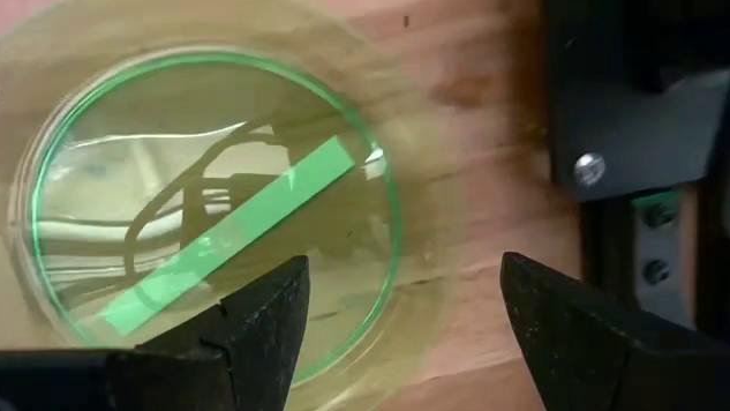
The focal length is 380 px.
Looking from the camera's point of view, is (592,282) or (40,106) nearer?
(40,106)

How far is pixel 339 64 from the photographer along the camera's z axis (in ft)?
0.421

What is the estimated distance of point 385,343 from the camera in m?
0.150

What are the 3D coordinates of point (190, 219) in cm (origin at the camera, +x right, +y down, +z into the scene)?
(-6.1, 0.5, 13.2)

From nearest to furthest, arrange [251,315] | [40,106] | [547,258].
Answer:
1. [251,315]
2. [40,106]
3. [547,258]

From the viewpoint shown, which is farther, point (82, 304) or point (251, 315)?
point (82, 304)

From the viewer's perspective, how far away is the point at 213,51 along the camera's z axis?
12.3 cm

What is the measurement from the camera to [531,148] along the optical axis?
143 millimetres

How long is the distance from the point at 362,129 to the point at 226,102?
0.153 feet

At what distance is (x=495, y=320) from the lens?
15.5 centimetres

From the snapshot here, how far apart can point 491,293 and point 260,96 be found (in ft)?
0.382

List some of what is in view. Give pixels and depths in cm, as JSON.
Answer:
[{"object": "green plate", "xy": [215, 217], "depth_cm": 13.2}]

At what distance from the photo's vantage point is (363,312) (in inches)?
5.77

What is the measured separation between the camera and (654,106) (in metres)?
0.128

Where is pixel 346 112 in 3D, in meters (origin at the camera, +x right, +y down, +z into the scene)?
(-0.006, -0.033, 0.132)

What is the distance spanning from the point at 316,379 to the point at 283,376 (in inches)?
2.87

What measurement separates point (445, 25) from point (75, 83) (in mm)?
123

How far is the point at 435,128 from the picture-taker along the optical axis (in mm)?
137
